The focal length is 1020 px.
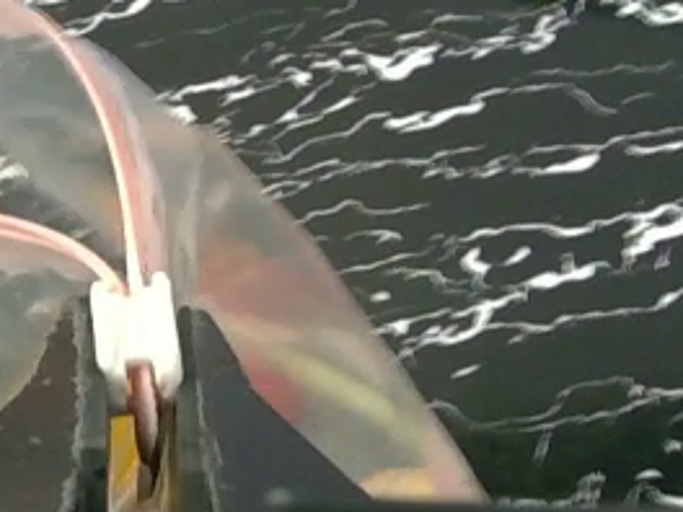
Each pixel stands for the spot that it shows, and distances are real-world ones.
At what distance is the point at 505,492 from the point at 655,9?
31.1 centimetres

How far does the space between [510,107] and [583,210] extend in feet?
0.281

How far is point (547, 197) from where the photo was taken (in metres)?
0.532

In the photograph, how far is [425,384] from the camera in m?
0.476

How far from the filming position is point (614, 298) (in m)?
0.487

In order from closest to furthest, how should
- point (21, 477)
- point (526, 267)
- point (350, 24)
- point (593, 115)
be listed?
point (21, 477) → point (526, 267) → point (593, 115) → point (350, 24)

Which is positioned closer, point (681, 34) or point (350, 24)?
point (681, 34)

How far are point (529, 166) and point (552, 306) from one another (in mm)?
89

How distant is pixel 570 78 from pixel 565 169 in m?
0.069

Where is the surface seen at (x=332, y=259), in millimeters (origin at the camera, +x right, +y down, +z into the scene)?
(-6, 1, 531)

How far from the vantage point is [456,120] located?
1.897 ft

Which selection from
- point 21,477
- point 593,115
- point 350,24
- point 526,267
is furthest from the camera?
point 350,24

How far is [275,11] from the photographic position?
678mm

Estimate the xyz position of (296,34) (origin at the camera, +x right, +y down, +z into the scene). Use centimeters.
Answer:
(-3.0, -14.4, 65.8)

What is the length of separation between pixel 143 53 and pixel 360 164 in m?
0.202

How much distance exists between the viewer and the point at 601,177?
0.534 metres

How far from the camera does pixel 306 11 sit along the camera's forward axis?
670 mm

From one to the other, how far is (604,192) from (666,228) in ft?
0.116

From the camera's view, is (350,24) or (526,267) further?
(350,24)

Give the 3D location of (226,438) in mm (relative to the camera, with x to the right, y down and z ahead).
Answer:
(-11, 16, 93)

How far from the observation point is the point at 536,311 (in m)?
0.490

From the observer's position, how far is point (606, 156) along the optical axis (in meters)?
0.541
